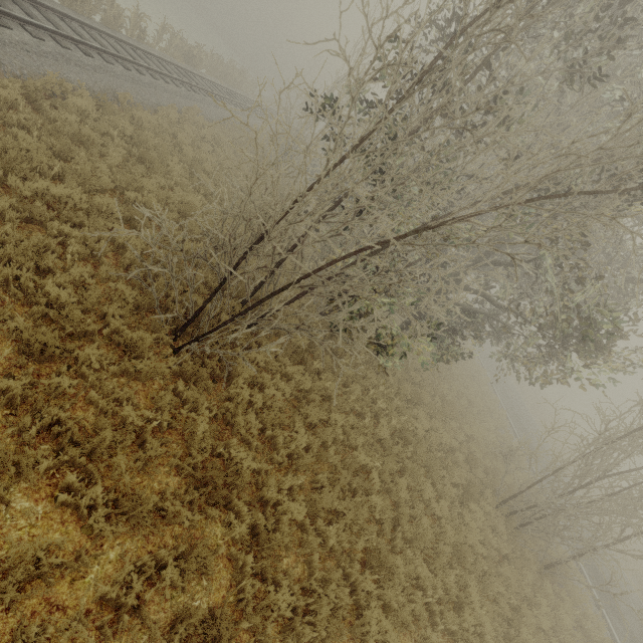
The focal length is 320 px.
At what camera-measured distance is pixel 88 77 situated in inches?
420

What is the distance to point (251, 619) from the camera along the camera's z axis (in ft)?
14.9

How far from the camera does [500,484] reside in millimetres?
12148

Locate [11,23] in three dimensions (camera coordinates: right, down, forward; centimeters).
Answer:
(-875, -841, 908)

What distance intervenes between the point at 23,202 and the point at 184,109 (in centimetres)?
1240

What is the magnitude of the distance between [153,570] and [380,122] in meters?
6.83

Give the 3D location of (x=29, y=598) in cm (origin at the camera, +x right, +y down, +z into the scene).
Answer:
(-302, 287, 333)

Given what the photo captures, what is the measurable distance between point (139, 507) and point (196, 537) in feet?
3.59

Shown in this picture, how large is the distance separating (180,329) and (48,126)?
6014 millimetres

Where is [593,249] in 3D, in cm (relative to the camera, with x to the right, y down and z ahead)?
(1037, -274, 1227)

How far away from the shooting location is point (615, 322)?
21.6 ft

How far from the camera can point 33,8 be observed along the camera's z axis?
1066 cm

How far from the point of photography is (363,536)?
262 inches

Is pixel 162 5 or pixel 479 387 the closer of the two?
pixel 479 387

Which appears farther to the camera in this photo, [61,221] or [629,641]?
[629,641]

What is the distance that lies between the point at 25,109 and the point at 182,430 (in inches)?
344

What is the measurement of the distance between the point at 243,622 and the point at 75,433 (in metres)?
3.51

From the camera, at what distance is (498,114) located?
5.34 meters

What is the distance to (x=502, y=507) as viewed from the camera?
39.4 feet

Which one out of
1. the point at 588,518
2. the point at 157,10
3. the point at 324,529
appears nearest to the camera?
the point at 324,529

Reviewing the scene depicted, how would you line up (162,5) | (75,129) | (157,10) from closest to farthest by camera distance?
(75,129) → (157,10) → (162,5)

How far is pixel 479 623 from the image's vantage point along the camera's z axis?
7570 millimetres

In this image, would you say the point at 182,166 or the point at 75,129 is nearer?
the point at 75,129
